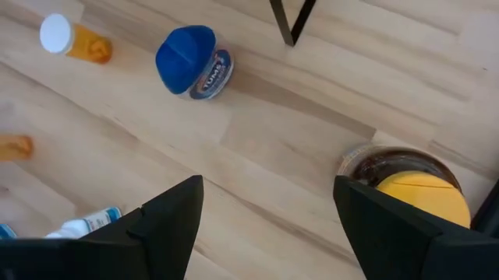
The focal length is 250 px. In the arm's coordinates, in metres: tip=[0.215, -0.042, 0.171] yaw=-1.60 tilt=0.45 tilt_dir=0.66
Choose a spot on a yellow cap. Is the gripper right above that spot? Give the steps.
Yellow cap: pixel (415, 187)
Where the gripper would land: (305, 155)
Error right in the image ≈ 0.071 m
Error up in the image ≈ -0.008 m
Image right, in the arm's axes = (cos(yaw), sin(yaw)) = (cos(-1.60), sin(-1.60)) = (-0.029, -1.000)
Image up, in the arm's axes = (-sin(yaw), cos(yaw)) = (1.000, -0.029)
Move = error right × image right + error up × image up = 0.071 × (-0.029, -1.000) + (-0.008) × (1.000, -0.029) = (-0.010, -0.071) m
Target = tip + move = (0.215, -0.042) + (-0.010, -0.071) = (0.205, -0.113) m
Distance to move = √((-0.010)² + (-0.071)²) = 0.072 m
Lined up (within 0.02 m)? 0.072 ≥ 0.02, so no
